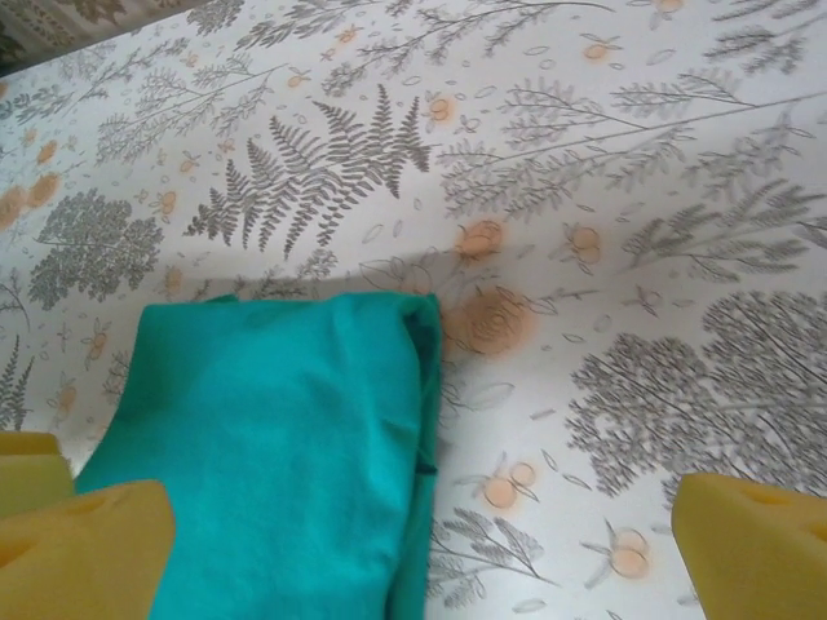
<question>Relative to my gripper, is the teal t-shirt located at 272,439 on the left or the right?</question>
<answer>left</answer>
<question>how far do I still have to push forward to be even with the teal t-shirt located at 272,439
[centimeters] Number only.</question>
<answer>8.3</answer>
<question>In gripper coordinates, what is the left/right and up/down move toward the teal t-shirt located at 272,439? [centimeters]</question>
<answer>5.6 left and 5.4 down</answer>
